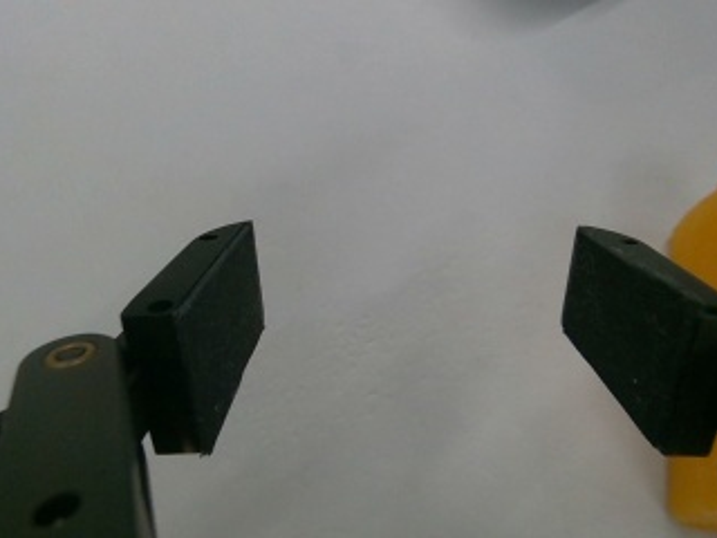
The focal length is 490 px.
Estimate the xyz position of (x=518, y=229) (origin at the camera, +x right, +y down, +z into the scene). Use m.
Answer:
(0.064, -0.016, 0.192)

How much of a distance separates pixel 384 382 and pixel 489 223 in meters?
0.077

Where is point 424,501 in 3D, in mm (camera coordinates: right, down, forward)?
(20, 71, 148)

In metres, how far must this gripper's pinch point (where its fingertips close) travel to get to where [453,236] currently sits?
0.089

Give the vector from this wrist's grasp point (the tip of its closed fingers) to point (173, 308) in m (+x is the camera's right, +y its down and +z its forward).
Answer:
(-0.037, 0.010, -0.033)

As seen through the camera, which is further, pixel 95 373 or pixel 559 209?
pixel 559 209

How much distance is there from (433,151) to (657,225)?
0.097 m

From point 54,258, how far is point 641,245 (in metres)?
0.196

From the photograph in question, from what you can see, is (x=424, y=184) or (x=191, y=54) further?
(x=191, y=54)

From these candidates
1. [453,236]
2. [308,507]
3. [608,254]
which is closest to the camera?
[608,254]

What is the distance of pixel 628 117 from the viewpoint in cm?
21.7

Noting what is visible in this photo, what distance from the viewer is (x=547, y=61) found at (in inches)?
9.22

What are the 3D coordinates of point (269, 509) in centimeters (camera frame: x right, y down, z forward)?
(-2.7, 7.3, 14.8)

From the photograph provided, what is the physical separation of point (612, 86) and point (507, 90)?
5.1 centimetres

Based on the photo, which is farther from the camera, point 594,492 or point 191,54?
point 191,54

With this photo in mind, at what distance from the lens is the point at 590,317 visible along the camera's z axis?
3.82 inches

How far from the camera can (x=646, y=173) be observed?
0.203m

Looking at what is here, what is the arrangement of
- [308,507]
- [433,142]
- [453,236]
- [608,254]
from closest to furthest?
[608,254] < [308,507] < [453,236] < [433,142]

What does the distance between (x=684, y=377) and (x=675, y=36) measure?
241 millimetres

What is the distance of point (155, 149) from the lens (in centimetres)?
21.4

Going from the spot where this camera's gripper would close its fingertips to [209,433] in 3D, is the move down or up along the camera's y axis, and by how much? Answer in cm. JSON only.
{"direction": "down", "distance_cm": 3.2}

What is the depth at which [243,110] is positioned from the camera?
22.4 centimetres

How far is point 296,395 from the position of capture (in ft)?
0.537

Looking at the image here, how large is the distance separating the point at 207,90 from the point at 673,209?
212 millimetres

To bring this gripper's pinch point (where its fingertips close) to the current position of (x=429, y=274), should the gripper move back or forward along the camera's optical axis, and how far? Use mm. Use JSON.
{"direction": "forward", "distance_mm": 77}

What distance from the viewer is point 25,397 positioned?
6.5 centimetres

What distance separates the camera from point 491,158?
209 millimetres
